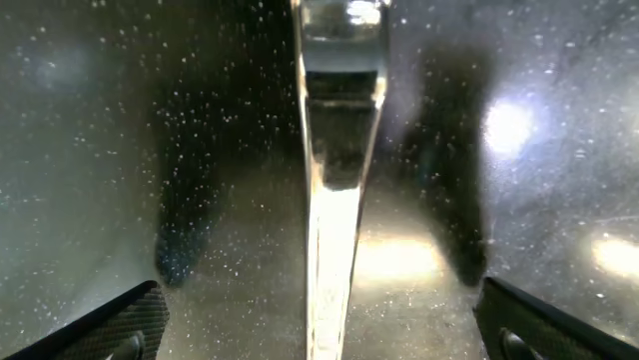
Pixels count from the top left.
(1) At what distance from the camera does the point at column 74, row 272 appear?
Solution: about 10.0 cm
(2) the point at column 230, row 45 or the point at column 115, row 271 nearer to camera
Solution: the point at column 230, row 45
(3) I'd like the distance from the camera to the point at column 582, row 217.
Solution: about 8.5 cm
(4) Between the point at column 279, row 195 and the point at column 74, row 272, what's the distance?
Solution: about 7.1 cm
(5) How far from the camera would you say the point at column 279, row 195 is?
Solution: about 8.5 cm
